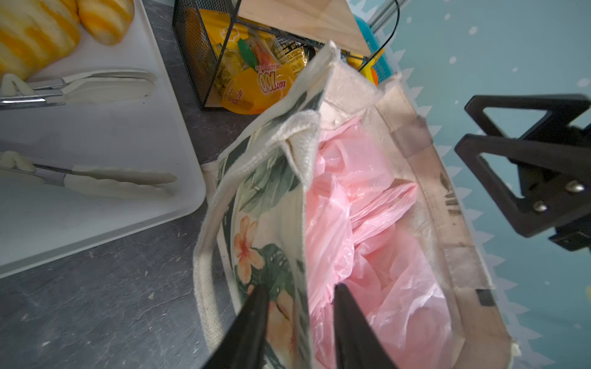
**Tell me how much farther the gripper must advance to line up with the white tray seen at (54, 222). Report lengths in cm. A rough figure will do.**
11 cm along the approach axis.

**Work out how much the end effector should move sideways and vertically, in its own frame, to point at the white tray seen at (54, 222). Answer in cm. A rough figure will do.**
You'd move 24 cm left and 4 cm down.

